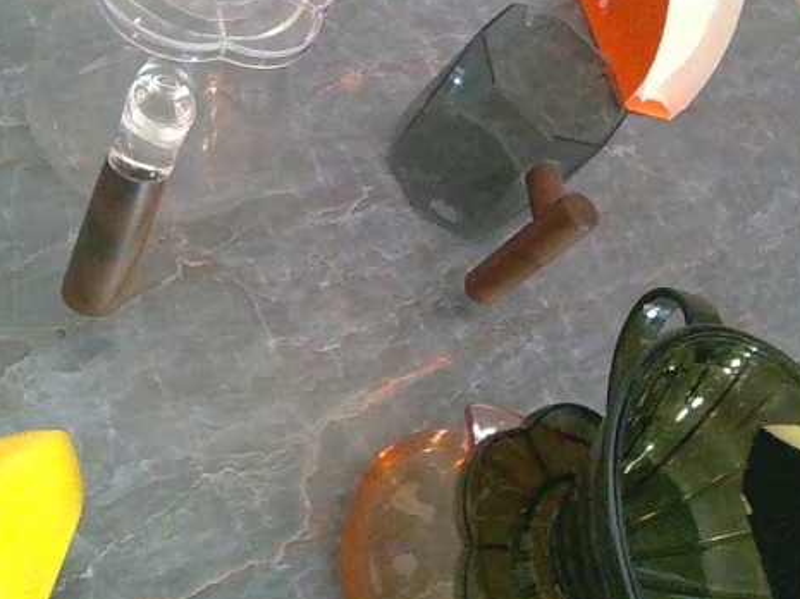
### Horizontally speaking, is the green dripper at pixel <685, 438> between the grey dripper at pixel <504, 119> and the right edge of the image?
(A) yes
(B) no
(A) yes

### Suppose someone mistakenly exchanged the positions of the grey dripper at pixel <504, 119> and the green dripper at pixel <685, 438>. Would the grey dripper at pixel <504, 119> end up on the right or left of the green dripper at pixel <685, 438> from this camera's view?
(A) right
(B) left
(A) right

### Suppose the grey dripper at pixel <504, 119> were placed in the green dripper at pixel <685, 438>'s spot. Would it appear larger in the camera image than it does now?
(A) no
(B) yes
(B) yes

